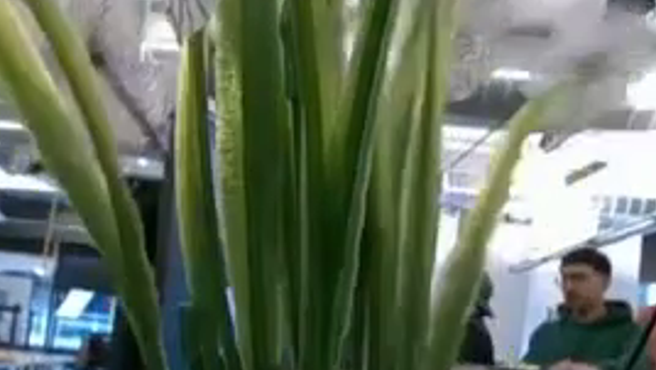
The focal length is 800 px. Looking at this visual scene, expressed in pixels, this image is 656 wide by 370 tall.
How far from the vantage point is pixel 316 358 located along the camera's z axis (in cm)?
10.8

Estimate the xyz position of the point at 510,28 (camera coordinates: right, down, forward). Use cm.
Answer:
(89.4, -76.9, 421.9)

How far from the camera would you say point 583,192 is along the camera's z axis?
493.5cm

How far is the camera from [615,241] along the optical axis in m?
4.88

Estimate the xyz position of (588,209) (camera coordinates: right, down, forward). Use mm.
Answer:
(1531, 162, 4921)

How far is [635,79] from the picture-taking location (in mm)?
4567

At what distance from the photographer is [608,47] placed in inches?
169.50

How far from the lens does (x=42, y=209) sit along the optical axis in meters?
5.17

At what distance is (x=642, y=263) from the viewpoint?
15.870 feet

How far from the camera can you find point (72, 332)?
195.55 inches

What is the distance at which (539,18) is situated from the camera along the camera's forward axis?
4.16 m
